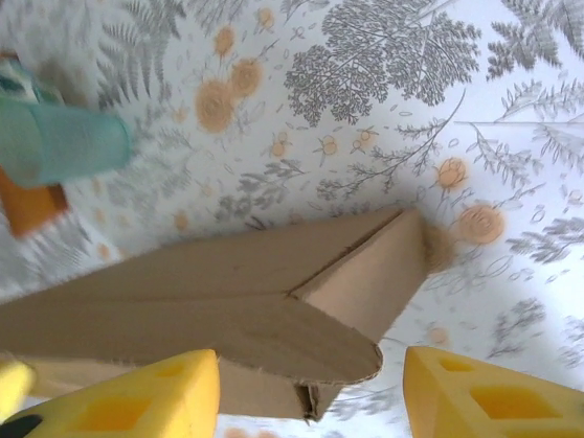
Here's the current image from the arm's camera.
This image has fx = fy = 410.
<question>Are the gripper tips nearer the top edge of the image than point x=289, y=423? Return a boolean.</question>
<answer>True.</answer>
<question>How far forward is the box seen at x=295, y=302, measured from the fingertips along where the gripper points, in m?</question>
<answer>Close to 0.046 m.</answer>
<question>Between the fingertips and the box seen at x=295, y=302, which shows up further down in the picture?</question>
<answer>In the picture, the fingertips appear further down.</answer>
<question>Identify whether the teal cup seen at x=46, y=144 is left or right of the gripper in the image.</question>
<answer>From what I can see, left.</answer>
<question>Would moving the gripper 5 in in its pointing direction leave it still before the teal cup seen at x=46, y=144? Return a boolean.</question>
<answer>true</answer>
